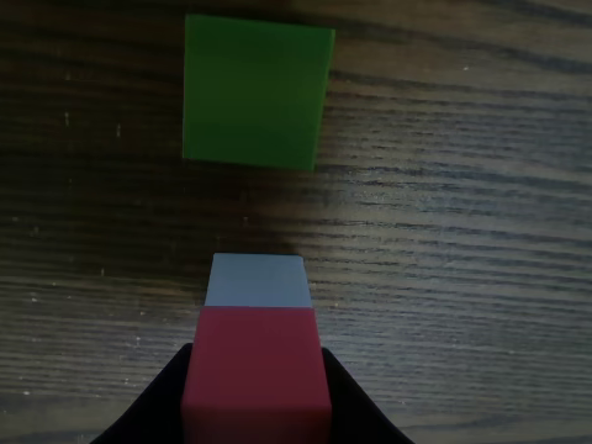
Query: what is distance of the dark wooden worktop near (11, 247) to the camera
Answer in millimeters. Answer in JSON.
Result: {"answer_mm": 107}
Query: Depth estimate for the point at (59, 162), please. Answer in millimeters. Answer in JSON.
Result: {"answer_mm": 99}
Query: Depth of the green cube near (258, 91) from the viewer in millimeters? Answer in JSON.
Result: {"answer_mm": 72}
Query: Which of the point at (285, 398) and the point at (489, 37) is at the front, depth-wise? Answer in JSON.
Result: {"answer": "point at (285, 398)"}
Query: Checking: how far is the red cube near (255, 352) from my camera right now in millimeters? Answer in JSON.
Result: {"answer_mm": 77}
Query: In this image, is the point at (241, 344) over 100 mm away from the camera? Answer in JSON.
Result: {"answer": false}
